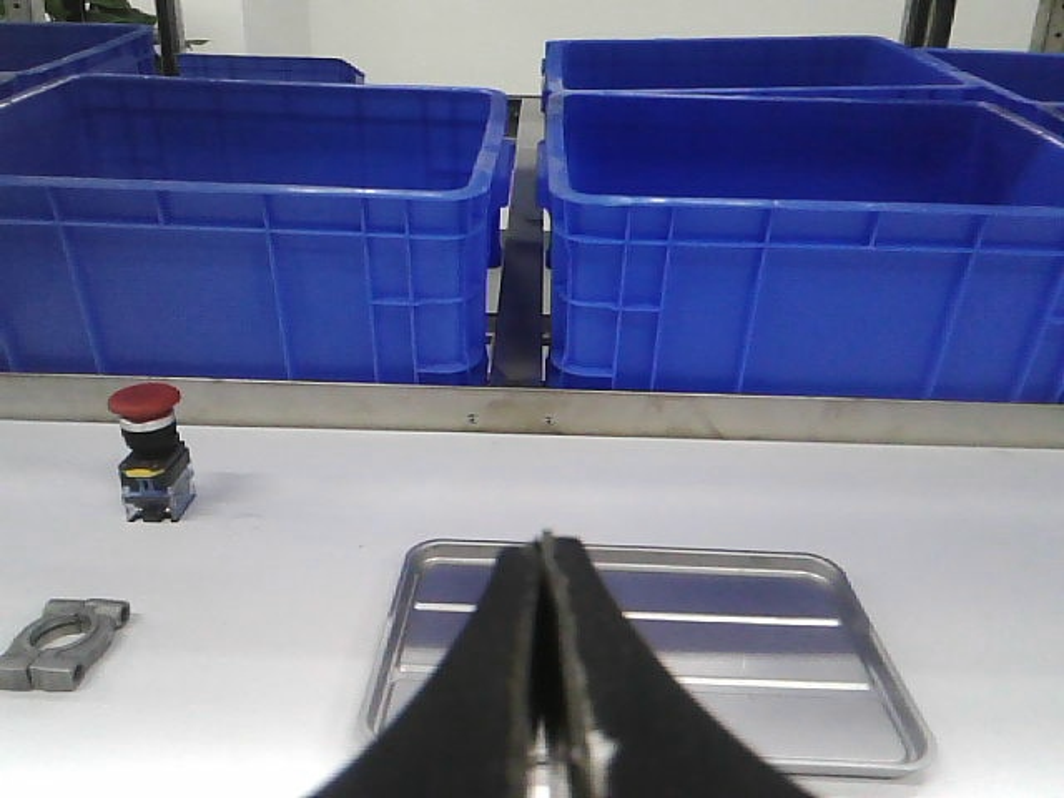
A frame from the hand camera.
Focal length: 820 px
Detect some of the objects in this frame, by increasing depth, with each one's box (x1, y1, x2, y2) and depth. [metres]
gray metal bracket: [0, 598, 130, 692], 0.359 m
gray metal tray: [364, 540, 931, 778], 0.390 m
black cylinder with red cap: [108, 382, 195, 522], 0.471 m
blue plastic bin: [545, 93, 1064, 402], 0.531 m
blue plastic bin: [0, 76, 509, 384], 0.544 m
blue plastic bin: [544, 37, 971, 98], 1.033 m
blue plastic bin: [0, 23, 155, 100], 1.051 m

